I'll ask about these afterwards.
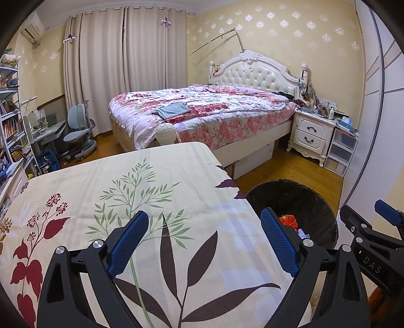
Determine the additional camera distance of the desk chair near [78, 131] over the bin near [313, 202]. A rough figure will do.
Approx. 1.4 m
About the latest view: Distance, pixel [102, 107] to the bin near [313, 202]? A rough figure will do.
Approx. 3.0 m
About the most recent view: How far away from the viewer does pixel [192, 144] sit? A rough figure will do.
Approx. 0.5 m
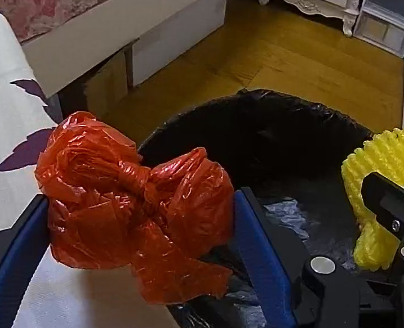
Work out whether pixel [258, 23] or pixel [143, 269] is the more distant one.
Pixel [258, 23]
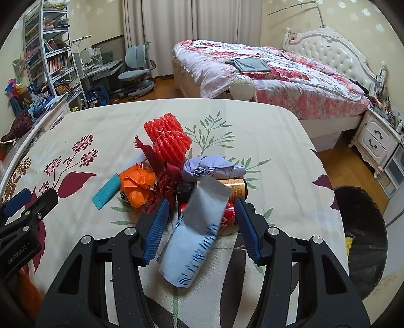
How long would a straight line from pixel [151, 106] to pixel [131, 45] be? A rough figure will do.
Approx. 2.5 m
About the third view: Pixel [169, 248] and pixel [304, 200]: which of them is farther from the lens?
Pixel [304, 200]
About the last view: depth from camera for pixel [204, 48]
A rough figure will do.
Approx. 1.3 m
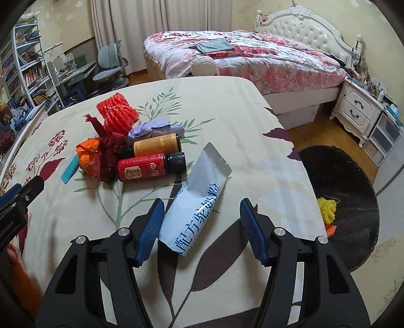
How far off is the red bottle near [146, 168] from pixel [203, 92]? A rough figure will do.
Approx. 0.2 m
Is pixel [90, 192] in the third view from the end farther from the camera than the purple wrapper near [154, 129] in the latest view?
No
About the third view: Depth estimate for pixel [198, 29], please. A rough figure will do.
Approx. 1.9 m
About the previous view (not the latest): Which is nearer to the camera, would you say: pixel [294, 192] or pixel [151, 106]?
Pixel [294, 192]
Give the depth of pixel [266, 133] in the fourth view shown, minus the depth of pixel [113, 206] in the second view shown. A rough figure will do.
0.1 m
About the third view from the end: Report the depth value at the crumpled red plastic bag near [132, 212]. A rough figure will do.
Approx. 0.1 m
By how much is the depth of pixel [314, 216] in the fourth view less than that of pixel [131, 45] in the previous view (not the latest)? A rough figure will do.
1.7 m
